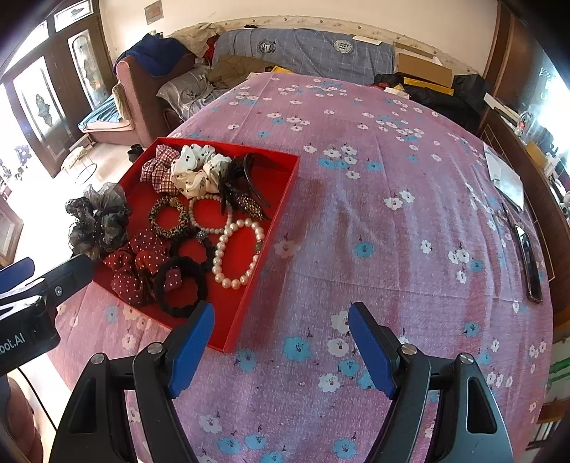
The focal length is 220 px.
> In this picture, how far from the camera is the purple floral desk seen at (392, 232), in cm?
Somewhere near 24.9 centimetres.
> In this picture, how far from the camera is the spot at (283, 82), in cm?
Somewhere near 49.3 centimetres.
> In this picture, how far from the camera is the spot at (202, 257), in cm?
Somewhere near 22.3 centimetres.
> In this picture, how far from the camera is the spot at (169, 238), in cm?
Somewhere near 22.7 centimetres.
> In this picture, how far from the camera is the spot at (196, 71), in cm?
Somewhere near 128.0 centimetres.
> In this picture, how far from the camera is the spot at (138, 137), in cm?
Somewhere near 147.3 centimetres.
